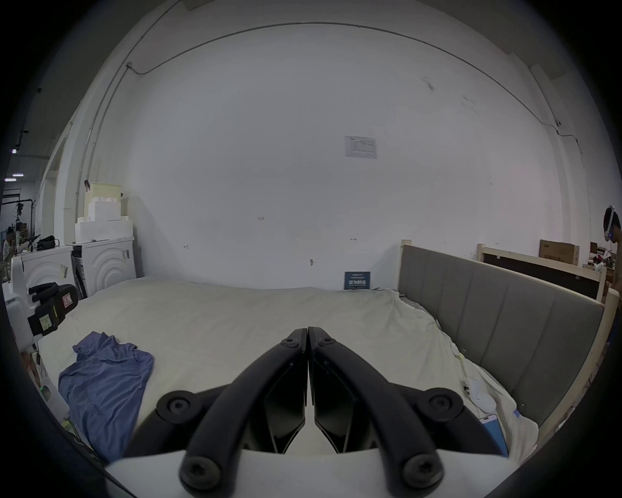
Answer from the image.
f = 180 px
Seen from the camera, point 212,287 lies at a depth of 43.8 inches.
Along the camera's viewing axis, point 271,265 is 48.0 inches out.
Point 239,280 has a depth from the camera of 48.6 inches.
